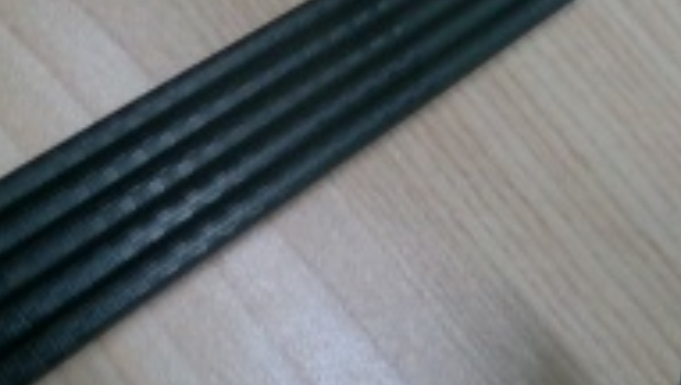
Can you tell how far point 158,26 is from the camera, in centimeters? Estimated at 12.1 centimeters.
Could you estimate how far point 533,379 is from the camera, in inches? It's 4.4 inches away.
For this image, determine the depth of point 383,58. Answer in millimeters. Roughly 123 millimeters from the viewpoint.
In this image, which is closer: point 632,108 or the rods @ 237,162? The rods @ 237,162 is the nearer one.
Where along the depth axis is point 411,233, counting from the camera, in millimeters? Estimated at 117 millimeters.
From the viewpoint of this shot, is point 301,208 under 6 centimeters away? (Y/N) N
